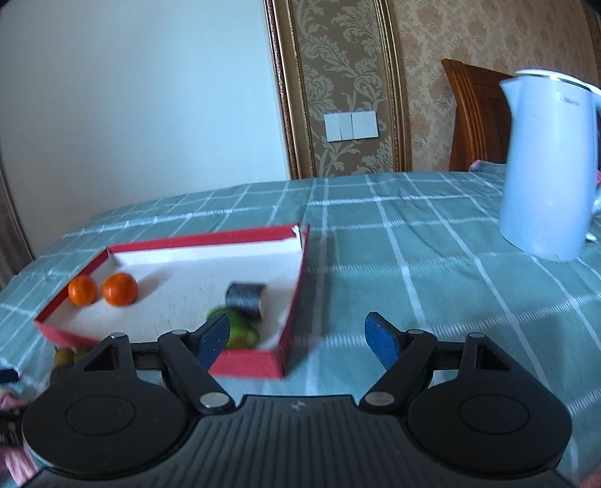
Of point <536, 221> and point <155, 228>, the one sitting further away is point <155, 228>.
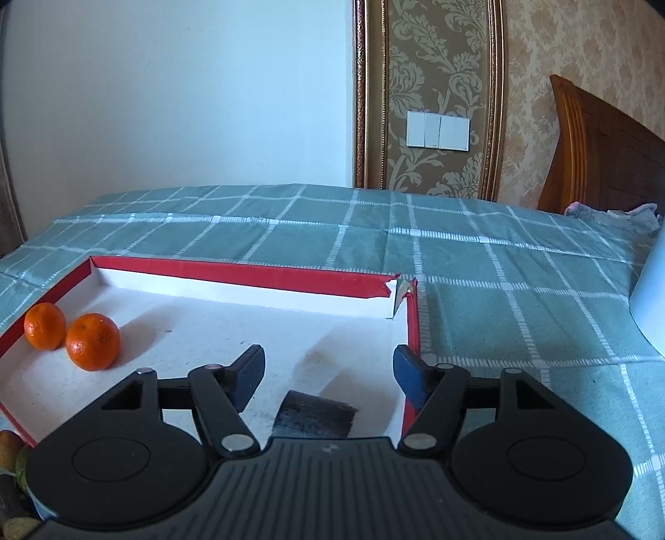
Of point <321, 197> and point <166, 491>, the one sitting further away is point <321, 197>.
